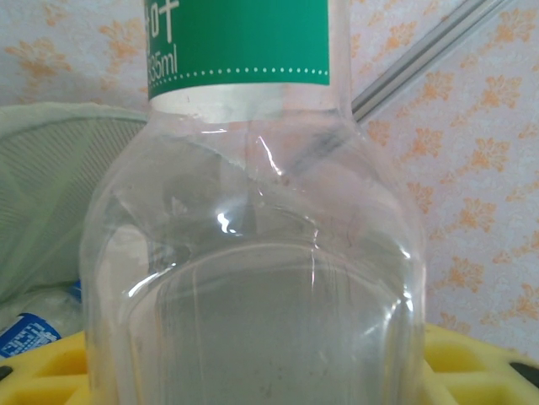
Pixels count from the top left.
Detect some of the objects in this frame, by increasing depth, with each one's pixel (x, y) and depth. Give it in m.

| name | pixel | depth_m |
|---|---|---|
| green mesh basket | [53, 157] | 0.204 |
| plastic bottle blue label | [29, 332] | 0.311 |

